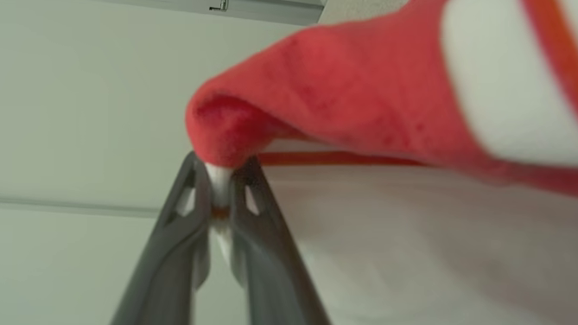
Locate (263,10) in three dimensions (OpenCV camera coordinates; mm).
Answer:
(-45, -286, 790)

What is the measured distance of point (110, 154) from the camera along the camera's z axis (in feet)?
3.532

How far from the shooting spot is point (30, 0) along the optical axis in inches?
26.20

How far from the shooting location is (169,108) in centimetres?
96.6

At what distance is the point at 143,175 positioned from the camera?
1182mm

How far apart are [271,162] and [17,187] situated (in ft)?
4.350

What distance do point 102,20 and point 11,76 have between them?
0.265 metres

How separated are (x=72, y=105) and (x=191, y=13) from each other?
1.234 ft

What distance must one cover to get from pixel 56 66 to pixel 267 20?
445mm

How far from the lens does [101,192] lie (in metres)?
1.227

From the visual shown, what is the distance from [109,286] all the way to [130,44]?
2.567 ft

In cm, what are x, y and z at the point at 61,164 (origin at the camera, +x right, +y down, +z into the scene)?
(-62.2, 1.1, 109.0)

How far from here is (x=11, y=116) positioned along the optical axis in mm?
905

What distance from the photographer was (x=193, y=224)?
0.082 meters

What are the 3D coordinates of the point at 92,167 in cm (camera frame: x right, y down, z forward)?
(-54.5, 1.7, 112.0)

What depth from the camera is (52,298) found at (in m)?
1.171

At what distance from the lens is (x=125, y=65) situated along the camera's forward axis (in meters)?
0.831
